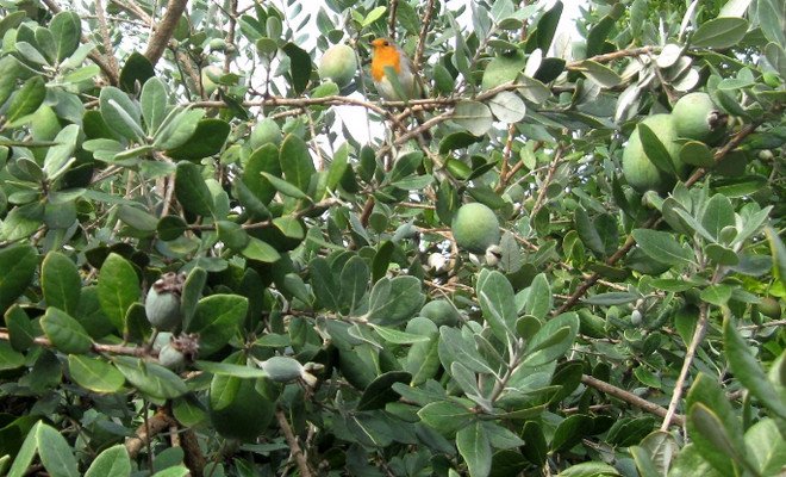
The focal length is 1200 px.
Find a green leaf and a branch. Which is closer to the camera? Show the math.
Green leaf: at (117, 289), depth ≈ 75.3 cm
Branch: at (655, 218), depth ≈ 99.9 cm
Comparison: 75.3 < 99.9
Closer to the camera: green leaf
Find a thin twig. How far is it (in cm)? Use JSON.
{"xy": [686, 367], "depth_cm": 84.0}
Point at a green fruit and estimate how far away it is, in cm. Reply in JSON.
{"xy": [644, 166], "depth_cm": 96.4}
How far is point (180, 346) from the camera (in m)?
0.732
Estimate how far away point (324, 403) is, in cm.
94.5
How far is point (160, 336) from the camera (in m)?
0.755
